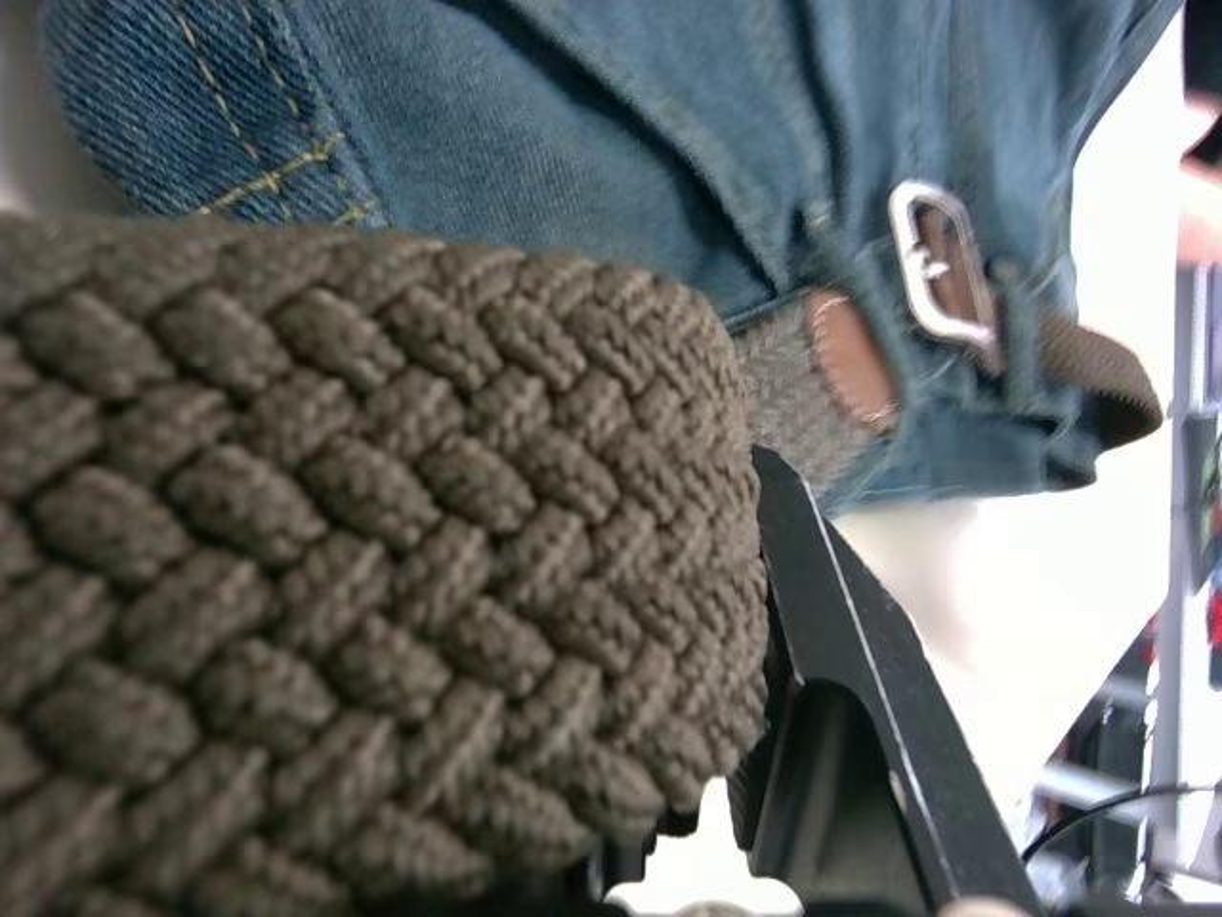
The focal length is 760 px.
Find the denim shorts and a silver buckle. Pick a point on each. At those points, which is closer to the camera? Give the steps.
Denim shorts: at (722, 144), depth ≈ 14.2 cm
Silver buckle: at (909, 195), depth ≈ 18.9 cm
Comparison: 14.2 < 18.9
Answer: denim shorts
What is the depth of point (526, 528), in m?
0.052
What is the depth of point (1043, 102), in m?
0.291
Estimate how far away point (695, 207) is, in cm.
13.7
